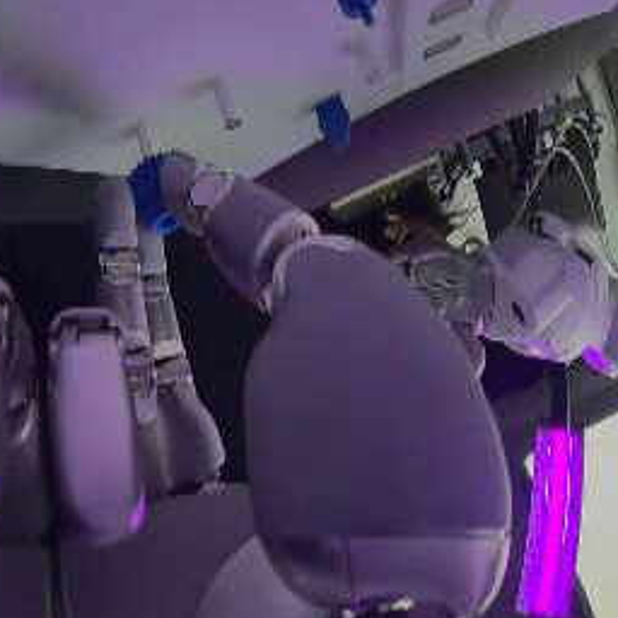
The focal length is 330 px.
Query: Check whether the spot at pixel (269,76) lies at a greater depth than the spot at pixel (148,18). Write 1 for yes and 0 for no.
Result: 1
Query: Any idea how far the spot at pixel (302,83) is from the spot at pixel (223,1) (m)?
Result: 0.086
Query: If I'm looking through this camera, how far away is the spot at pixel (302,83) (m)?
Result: 0.171
